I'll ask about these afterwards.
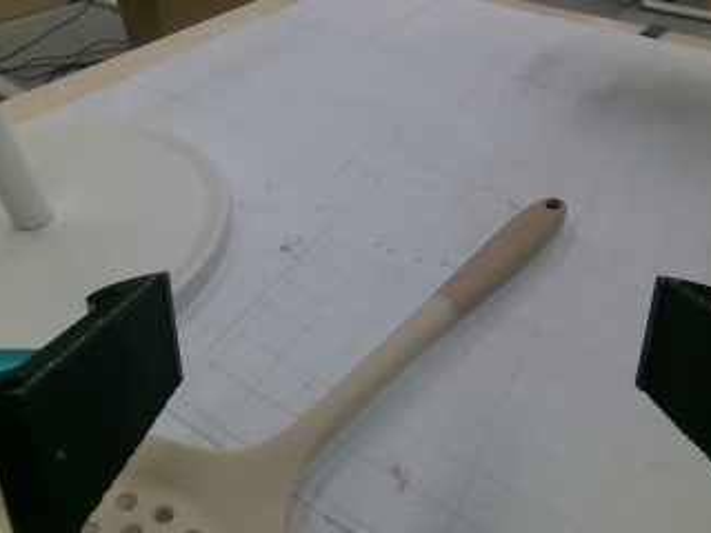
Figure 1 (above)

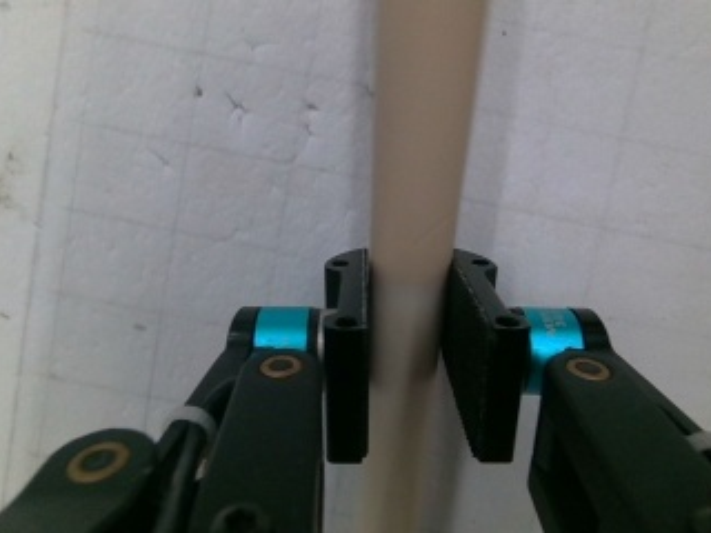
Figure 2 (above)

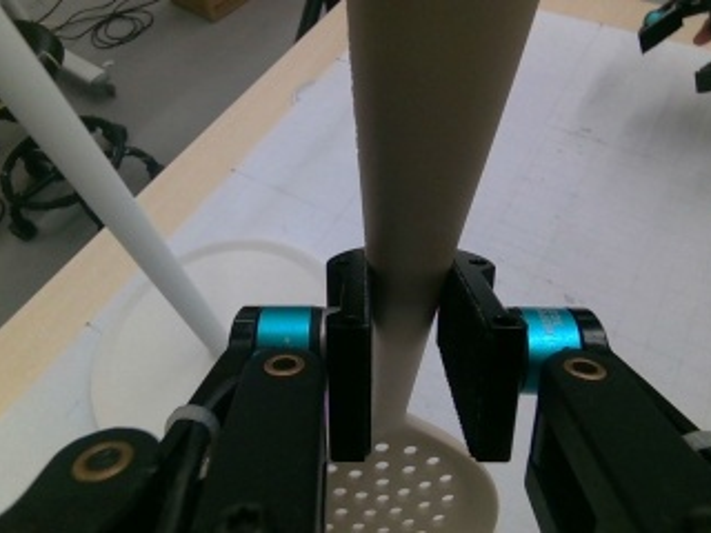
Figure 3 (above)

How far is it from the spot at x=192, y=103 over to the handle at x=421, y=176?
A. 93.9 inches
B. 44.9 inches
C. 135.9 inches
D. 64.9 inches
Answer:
D. 64.9 inches
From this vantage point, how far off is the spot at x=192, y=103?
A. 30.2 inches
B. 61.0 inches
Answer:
B. 61.0 inches
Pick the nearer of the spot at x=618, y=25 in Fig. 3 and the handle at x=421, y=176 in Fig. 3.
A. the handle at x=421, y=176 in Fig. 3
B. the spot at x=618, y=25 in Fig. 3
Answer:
A. the handle at x=421, y=176 in Fig. 3
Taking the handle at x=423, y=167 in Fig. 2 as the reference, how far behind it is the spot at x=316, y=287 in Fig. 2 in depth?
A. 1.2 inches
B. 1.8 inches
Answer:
A. 1.2 inches
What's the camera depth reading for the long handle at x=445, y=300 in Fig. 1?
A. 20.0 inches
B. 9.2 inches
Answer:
B. 9.2 inches
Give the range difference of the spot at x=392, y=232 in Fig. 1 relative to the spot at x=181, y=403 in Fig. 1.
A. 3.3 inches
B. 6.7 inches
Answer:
A. 3.3 inches
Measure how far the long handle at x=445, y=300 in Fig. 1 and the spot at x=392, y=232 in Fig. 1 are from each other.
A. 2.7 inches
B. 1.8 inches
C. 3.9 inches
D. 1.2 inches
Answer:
A. 2.7 inches
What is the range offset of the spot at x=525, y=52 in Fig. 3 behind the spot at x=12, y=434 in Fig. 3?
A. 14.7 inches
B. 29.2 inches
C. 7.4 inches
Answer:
C. 7.4 inches
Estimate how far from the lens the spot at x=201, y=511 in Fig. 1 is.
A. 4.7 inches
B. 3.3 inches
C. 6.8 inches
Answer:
C. 6.8 inches
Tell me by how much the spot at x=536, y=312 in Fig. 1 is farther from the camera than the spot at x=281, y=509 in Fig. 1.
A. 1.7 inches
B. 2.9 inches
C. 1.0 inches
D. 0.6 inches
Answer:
B. 2.9 inches
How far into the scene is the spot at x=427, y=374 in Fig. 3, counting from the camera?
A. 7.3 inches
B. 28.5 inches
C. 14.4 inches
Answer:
C. 14.4 inches
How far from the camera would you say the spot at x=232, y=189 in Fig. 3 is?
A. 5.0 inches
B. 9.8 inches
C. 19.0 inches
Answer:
C. 19.0 inches
